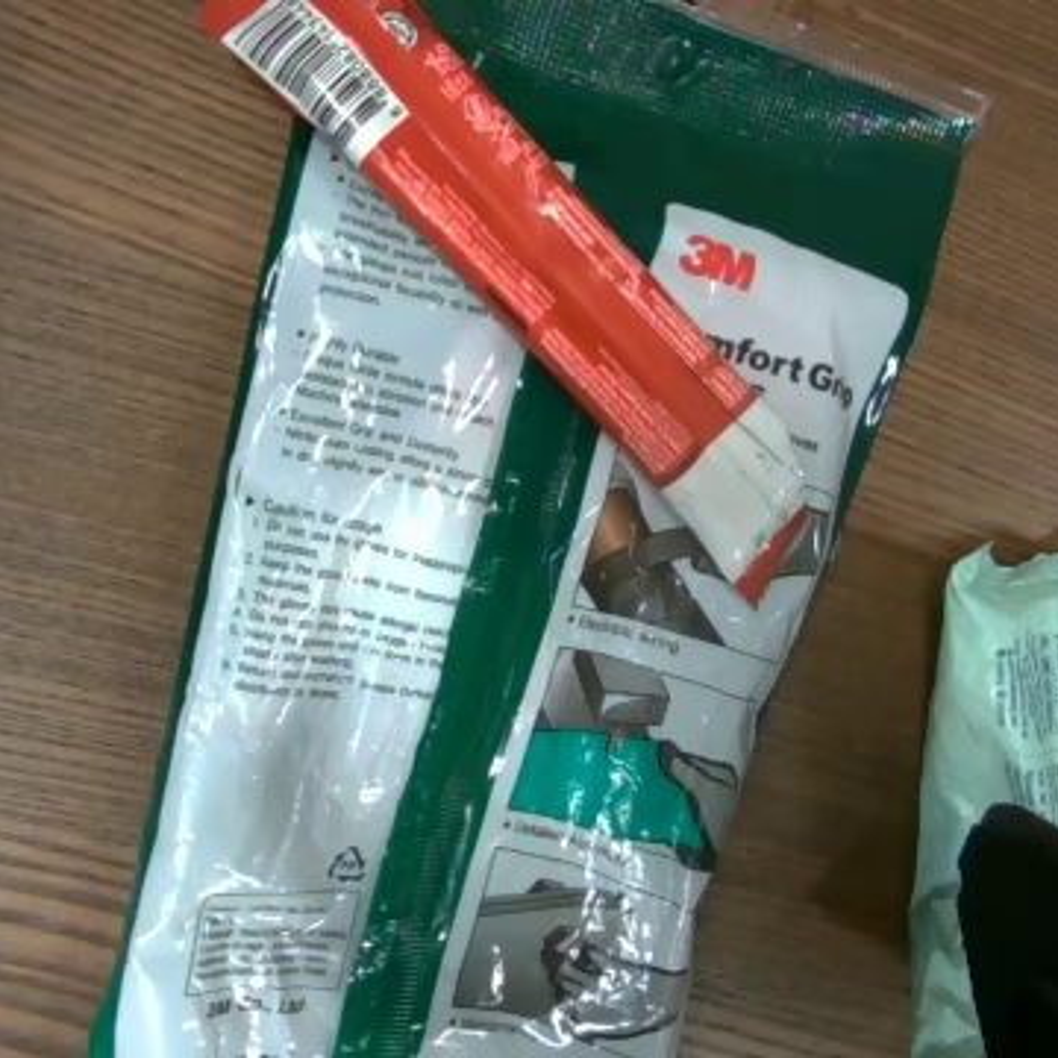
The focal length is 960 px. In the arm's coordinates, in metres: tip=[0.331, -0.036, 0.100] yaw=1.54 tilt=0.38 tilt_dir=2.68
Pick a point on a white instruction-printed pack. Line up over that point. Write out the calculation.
White instruction-printed pack: pixel (486, 659)
Where the gripper would land: (379, 640)
Offset right in the picture ≈ 0.022 m
Offset up in the picture ≈ -0.005 m
Picture right, in the arm's axes = (cos(yaw), sin(yaw)) = (cos(1.54), sin(1.54)) = (0.031, 1.000)
Picture up, in the arm's axes = (-sin(yaw), cos(yaw)) = (-1.000, 0.031)
Move = offset right × picture right + offset up × picture up = 0.022 × (0.031, 1.000) + (-0.005) × (-1.000, 0.031) = (0.006, 0.022) m
Target = tip + move = (0.331, -0.036) + (0.006, 0.022) = (0.337, -0.014) m
Length of the move = √(0.006² + 0.022²) = 0.023 m
Lined up before moving (within 0.02 m)? 0.023 ≥ 0.02, so no
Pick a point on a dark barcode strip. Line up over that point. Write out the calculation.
Dark barcode strip: pixel (292, 45)
Where the gripper would land: (379, 640)
Offset right in the picture ≈ -0.016 m
Offset up in the picture ≈ 0.111 m
Picture right, in the arm's axes = (cos(yaw), sin(yaw)) = (cos(1.54), sin(1.54)) = (0.031, 1.000)
Picture up, in the arm's axes = (-sin(yaw), cos(yaw)) = (-1.000, 0.031)
Move = offset right × picture right + offset up × picture up = -0.016 × (0.031, 1.000) + 0.111 × (-1.000, 0.031) = (-0.111, -0.013) m
Target = tip + move = (0.331, -0.036) + (-0.111, -0.013) = (0.220, -0.049) m
Length of the move = √((-0.111)² + (-0.013)²) = 0.112 m
Lined up before moving (within 0.02 m)? 0.112 ≥ 0.02, so no
